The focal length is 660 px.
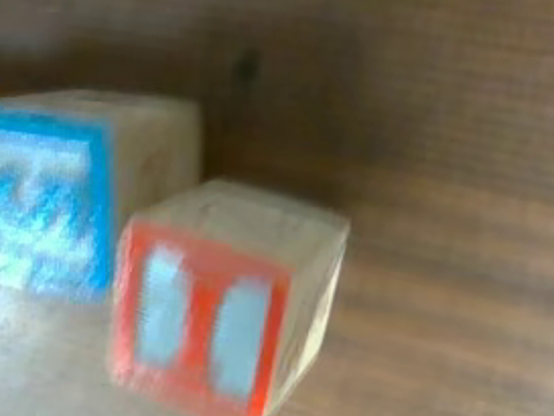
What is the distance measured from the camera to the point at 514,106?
0.355ft

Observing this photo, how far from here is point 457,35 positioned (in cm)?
10.9

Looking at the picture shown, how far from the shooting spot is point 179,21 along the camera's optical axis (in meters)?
0.13

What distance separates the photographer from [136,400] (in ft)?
0.51

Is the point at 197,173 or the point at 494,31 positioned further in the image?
the point at 197,173

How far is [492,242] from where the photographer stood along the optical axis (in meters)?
0.12

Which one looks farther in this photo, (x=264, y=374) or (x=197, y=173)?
(x=197, y=173)

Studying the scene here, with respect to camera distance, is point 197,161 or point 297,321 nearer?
point 297,321

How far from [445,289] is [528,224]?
0.063 ft

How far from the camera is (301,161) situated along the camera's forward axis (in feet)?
0.41

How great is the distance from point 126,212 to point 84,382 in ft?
0.23

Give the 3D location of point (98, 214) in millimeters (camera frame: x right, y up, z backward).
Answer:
(-29, -1, -108)

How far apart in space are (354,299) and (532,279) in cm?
3.3

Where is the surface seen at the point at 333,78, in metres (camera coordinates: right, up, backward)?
(0.010, 0.023, -0.119)

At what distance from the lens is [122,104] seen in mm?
126

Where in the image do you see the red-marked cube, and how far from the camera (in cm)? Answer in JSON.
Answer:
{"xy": [226, 319], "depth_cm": 10.2}

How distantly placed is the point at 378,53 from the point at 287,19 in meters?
0.02

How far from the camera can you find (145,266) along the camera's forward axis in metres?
0.11
